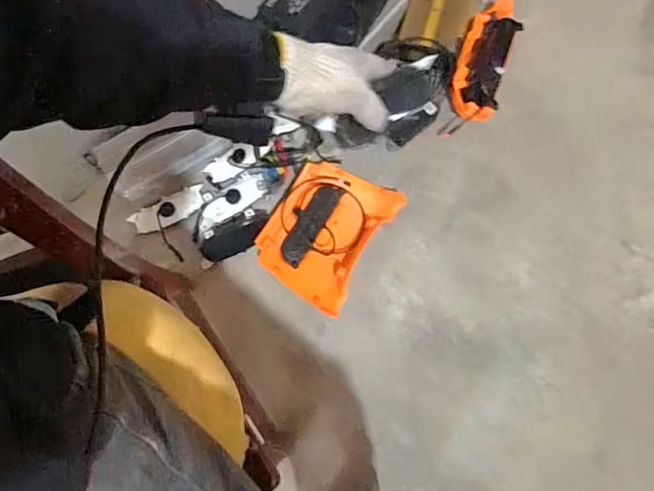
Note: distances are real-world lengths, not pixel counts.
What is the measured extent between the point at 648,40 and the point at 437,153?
1.601 ft

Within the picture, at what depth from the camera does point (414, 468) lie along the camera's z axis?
2.541 ft

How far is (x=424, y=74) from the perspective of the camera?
2.950 feet

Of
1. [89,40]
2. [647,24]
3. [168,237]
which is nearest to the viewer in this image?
[89,40]

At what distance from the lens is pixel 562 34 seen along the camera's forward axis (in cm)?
98.4

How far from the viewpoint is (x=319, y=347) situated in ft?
2.714

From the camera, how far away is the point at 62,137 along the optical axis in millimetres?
783

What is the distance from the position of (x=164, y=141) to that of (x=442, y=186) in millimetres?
492

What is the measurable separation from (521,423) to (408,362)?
206 mm

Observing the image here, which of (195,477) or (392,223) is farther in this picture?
(392,223)

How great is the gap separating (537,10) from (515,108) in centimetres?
23.5

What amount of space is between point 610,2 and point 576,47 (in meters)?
0.127

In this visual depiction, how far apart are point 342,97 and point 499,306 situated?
21.32 inches

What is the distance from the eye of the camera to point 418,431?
789 millimetres

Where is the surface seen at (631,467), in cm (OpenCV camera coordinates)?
(47.8, 34.9, 77.5)

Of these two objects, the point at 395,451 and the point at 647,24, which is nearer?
the point at 395,451

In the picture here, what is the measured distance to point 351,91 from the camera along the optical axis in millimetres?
450

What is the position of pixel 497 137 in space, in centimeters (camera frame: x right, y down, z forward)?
(32.8, -20.7, 93.1)

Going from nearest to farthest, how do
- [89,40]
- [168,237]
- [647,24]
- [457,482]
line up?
[89,40]
[457,482]
[168,237]
[647,24]

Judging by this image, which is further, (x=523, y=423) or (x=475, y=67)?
(x=475, y=67)

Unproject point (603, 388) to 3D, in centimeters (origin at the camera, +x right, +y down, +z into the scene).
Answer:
(45.0, 23.2, 79.9)

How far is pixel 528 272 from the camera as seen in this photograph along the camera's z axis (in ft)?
2.813

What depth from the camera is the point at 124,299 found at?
1.557ft
